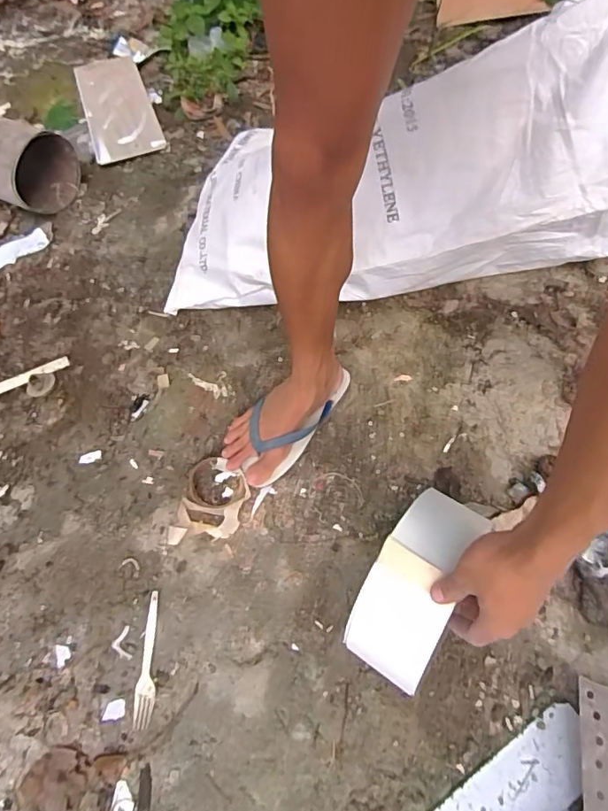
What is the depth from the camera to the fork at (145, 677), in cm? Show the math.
Edges: (154, 591), (141, 731)
Actual size across the view ≈ 18.2 cm
Size in the image = √((154 − 141)² + (731 − 591)²) = 141 px
Focal length ≈ 510 px
Depth = focal length × actual size ÷ size in the image = 510 × 18.2 ÷ 141 = 65.8 cm
